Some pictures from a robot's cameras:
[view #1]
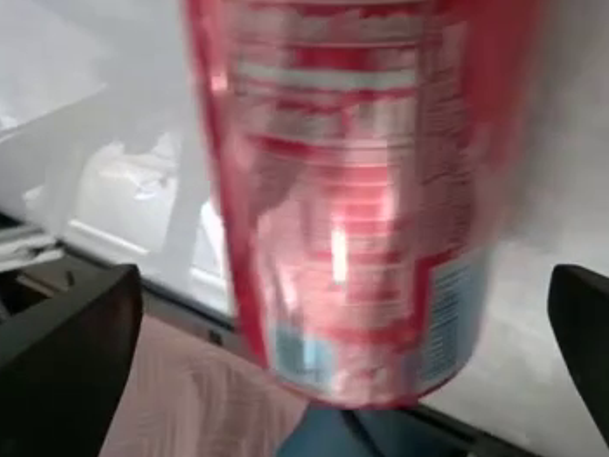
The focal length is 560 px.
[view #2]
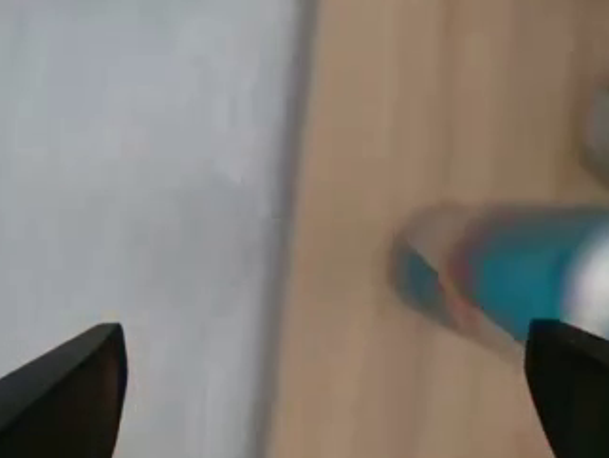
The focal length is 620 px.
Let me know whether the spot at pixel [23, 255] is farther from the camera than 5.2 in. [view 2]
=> yes
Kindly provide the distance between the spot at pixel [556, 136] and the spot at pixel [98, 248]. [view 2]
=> Straight line: 8.8 in.
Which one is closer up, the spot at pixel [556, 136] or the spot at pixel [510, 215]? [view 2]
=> The spot at pixel [510, 215], by the look of it.
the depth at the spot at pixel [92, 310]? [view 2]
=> The camera is 11.9 in from the spot at pixel [92, 310].
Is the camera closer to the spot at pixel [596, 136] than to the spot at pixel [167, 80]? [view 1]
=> yes
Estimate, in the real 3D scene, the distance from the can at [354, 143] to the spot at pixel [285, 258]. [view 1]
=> Roughly 1.2 in.
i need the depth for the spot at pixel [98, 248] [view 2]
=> I'd estimate 11.8 in.
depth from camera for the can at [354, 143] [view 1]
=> About 3.4 in.
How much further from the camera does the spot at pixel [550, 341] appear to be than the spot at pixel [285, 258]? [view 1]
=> 2.6 in farther.
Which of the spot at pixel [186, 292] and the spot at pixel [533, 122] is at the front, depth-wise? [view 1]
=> The spot at pixel [533, 122].
